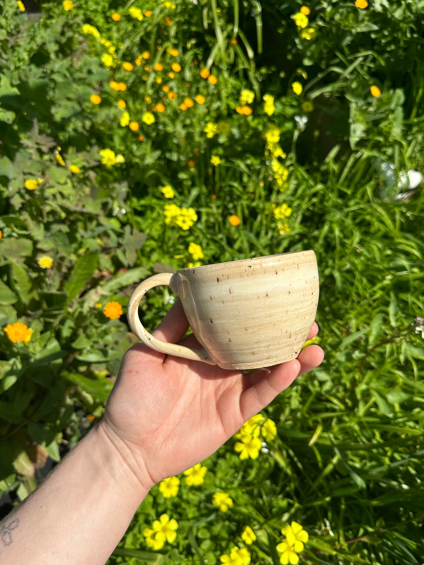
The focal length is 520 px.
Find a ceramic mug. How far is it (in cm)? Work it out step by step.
Pixel: (241, 310)
Endpoints: (131, 324), (317, 298)
Apparent size = sqrt((317 - 131)**2 + (324 - 298)**2) = 188 px
True size ~ 12.9 cm
Distance = focal length * true size / apparent size = 520 * 12.9 / 188 = 35.7 cm
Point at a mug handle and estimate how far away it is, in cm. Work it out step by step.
Pixel: (151, 338)
Endpoints: (136, 288), (210, 364)
Apparent size = sqrt((210 - 136)**2 + (364 - 288)**2) = 106 px
True size ~ 8.0 cm
Distance = focal length * true size / apparent size = 520 * 8.0 / 106 = 39.2 cm
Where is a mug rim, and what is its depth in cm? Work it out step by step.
Pixel: (245, 260)
Endpoints: (177, 270), (312, 249)
Apparent size = sqrt((312 - 177)**2 + (270 - 249)**2) = 137 px
True size ~ 9.0 cm
Distance = focal length * true size / apparent size = 520 * 9.0 / 137 = 34.2 cm
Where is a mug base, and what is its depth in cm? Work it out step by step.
Pixel: (258, 363)
Endpoints: (218, 366), (297, 356)
Apparent size = sqrt((297 - 218)**2 + (366 - 356)**2) = 80 px
True size ~ 5.8 cm
Distance = focal length * true size / apparent size = 520 * 5.8 / 80 = 37.7 cm
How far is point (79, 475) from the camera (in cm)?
40.8
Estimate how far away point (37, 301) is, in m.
0.54
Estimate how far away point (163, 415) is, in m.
0.43
